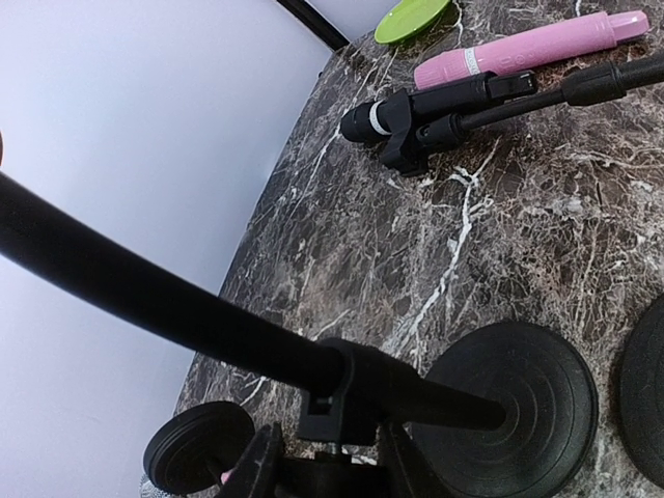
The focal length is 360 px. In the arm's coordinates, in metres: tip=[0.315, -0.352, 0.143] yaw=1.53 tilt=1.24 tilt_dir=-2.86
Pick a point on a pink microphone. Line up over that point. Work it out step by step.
Pink microphone: pixel (598, 31)
Spot straight below the gripper: (479, 450)
Error right in the image ≈ 0.210 m
Error up in the image ≈ 0.236 m
Image right, in the arm's axes = (cos(yaw), sin(yaw)) = (cos(1.53), sin(1.53)) = (0.041, 0.999)
Image up, in the arm's axes = (-sin(yaw), cos(yaw)) = (-0.999, 0.041)
Move = error right × image right + error up × image up = 0.210 × (0.041, 0.999) + 0.236 × (-0.999, 0.041) = (-0.227, 0.219) m
New position = tip + move = (0.315, -0.352) + (-0.227, 0.219) = (0.088, -0.133) m
Length of the move = √((-0.227)² + 0.219²) = 0.315 m
Lined up before moving (within 0.02 m)? 0.315 ≥ 0.02, so no
